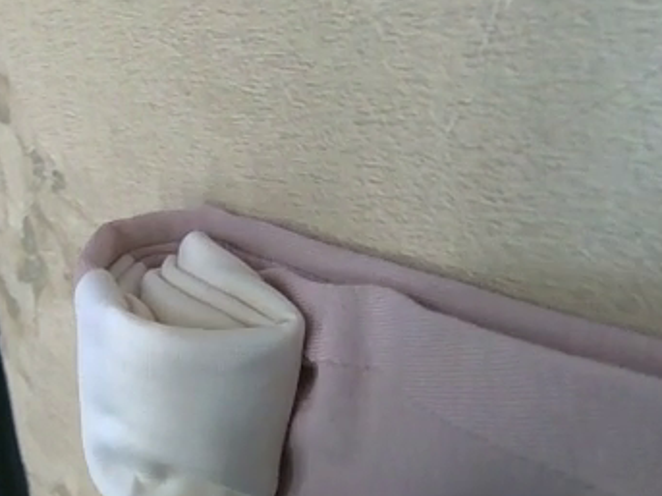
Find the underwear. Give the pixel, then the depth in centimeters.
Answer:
(597, 483), 9.1 centimeters

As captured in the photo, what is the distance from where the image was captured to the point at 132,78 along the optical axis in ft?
0.46

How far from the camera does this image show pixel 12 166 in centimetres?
18.0

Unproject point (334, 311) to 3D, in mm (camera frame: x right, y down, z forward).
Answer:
(0, 8, 111)

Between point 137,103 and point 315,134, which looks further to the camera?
point 137,103

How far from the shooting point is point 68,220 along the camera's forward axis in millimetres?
168

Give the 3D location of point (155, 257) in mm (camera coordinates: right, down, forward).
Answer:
(-28, 2, 133)

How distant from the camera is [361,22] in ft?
0.34

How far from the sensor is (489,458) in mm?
98

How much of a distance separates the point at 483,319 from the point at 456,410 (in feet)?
0.04

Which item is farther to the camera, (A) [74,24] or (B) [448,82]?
(A) [74,24]

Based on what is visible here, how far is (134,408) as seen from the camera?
111mm

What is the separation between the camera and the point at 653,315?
0.09 m

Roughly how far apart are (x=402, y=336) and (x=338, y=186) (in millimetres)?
22

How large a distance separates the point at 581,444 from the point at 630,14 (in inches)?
1.67

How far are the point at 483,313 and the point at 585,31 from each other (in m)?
0.03

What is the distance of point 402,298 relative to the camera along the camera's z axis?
104 mm

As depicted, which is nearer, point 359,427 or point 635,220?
point 635,220
